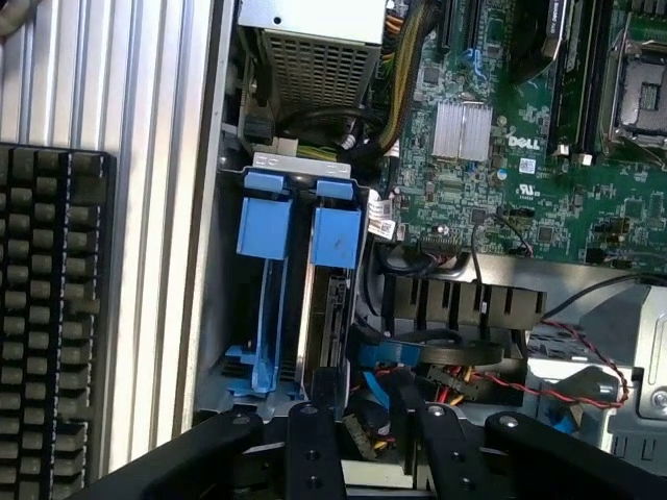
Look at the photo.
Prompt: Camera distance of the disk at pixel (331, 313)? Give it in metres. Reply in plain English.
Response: About 0.198 meters.

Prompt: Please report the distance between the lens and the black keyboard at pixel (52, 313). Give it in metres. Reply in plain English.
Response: I'd say 0.312 meters.

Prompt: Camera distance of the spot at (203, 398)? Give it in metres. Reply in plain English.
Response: About 0.197 meters from the camera.

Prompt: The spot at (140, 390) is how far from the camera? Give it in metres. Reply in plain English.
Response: Estimated at 0.350 meters.

